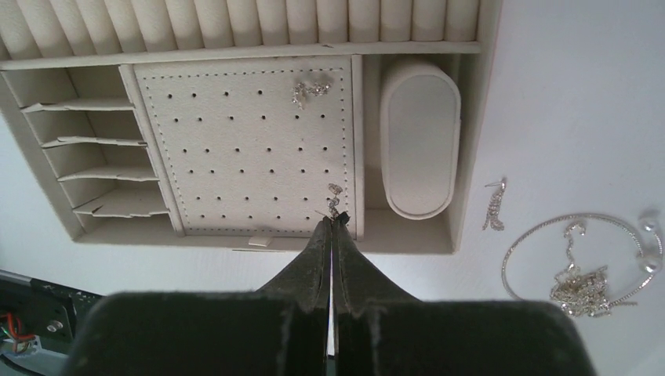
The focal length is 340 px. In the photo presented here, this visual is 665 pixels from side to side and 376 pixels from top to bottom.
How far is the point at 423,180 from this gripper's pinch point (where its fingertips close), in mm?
48

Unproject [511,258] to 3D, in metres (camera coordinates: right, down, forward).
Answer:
(0.147, 0.058, 0.280)

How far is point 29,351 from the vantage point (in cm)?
41.1

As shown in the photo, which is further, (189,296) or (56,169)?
(56,169)

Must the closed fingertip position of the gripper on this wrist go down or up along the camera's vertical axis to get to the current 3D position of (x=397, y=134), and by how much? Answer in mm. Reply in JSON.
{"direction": "up", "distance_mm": 40}

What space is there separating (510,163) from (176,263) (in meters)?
0.302

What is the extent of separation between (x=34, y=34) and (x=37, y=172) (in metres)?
0.070

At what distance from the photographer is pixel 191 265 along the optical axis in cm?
32.0

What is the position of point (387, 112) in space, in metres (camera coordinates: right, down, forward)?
(0.022, -0.032, 0.143)

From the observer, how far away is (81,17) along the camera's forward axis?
6.05 inches

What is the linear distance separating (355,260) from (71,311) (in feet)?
1.357

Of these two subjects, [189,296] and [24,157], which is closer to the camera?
[189,296]

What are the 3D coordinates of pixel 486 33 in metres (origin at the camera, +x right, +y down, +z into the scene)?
(0.058, -0.060, 0.129)

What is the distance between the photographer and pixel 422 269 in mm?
295

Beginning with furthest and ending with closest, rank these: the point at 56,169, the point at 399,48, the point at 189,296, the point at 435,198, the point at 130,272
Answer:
the point at 130,272 → the point at 56,169 → the point at 435,198 → the point at 399,48 → the point at 189,296

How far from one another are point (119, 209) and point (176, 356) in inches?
8.05

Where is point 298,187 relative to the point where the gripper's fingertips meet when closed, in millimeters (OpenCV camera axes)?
(-18, -17, 29)

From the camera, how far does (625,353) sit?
322 millimetres

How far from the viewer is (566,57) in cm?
20.2

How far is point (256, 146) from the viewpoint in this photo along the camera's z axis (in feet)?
0.555

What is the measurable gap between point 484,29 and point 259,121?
4.12 inches

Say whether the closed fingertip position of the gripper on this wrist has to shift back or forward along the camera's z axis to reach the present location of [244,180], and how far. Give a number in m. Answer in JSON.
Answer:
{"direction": "forward", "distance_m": 0.030}

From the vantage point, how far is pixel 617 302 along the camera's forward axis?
29.1cm

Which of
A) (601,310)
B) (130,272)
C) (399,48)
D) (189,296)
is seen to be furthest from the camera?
(130,272)

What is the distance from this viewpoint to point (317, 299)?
70 millimetres

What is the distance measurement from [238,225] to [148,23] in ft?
0.357

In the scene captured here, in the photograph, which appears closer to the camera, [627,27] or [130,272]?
[627,27]
